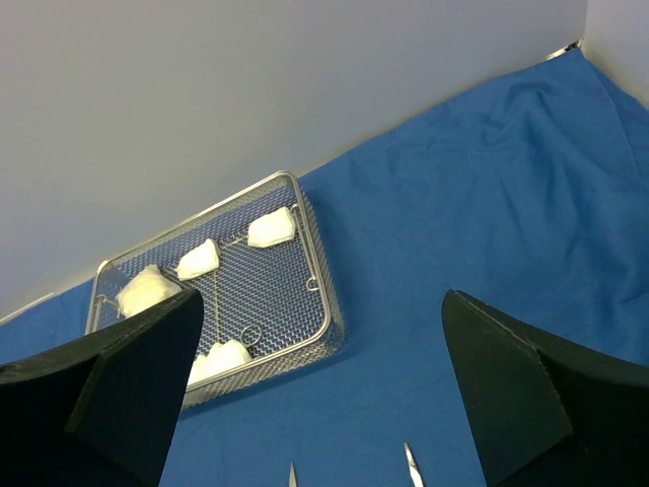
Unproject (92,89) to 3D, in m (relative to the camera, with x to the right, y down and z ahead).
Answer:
(-0.266, -0.177, 0.458)

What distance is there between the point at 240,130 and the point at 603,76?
468 millimetres

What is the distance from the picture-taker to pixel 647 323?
332mm

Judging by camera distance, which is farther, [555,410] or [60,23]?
[60,23]

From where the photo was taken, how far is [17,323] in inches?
29.03

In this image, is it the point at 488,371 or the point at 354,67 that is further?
the point at 354,67

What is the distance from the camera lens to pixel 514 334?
9.5cm

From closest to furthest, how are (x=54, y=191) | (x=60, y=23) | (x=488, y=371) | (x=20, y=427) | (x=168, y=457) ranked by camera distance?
(x=20, y=427) → (x=488, y=371) → (x=60, y=23) → (x=168, y=457) → (x=54, y=191)

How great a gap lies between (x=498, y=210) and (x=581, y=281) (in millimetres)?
115

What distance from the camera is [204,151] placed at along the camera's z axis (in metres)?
0.561

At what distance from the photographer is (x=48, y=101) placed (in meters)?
0.458

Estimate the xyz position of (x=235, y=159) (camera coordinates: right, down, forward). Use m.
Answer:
(-0.127, -0.120, 0.583)

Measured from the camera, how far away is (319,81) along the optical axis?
0.507m

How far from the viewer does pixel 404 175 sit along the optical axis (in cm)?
53.1

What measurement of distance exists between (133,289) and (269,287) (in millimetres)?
210

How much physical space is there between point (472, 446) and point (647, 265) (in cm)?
22.1

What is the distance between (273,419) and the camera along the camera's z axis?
1.443ft
